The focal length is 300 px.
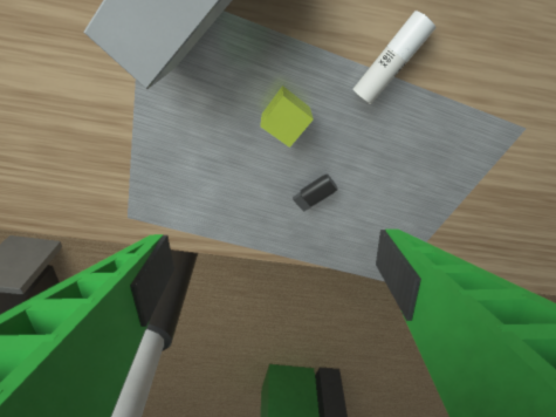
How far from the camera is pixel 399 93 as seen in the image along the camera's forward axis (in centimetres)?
27.1

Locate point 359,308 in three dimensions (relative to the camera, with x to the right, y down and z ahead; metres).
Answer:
(0.545, 0.663, 1.987)

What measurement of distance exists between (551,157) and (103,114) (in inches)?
17.94

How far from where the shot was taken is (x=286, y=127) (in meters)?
0.256

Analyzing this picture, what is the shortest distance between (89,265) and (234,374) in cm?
154.5

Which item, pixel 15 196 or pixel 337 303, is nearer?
pixel 15 196

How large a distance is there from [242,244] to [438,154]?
0.247m

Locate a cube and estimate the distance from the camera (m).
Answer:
(286, 116), 0.250 m

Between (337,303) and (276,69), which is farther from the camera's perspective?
(337,303)

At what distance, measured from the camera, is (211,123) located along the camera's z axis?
0.942 ft

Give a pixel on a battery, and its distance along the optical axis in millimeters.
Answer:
(395, 56), 235 millimeters

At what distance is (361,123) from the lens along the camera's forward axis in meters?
0.288

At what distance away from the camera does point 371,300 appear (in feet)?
6.346

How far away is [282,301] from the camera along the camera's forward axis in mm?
1942

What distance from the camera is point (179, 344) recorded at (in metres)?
2.265

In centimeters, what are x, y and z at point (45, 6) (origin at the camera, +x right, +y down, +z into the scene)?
(-18.5, -16.1, 22.9)

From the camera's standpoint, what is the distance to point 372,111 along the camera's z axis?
28.1 cm

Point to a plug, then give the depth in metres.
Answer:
(315, 192), 0.317 metres

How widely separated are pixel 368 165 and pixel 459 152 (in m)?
0.092

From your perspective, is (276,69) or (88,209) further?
(88,209)
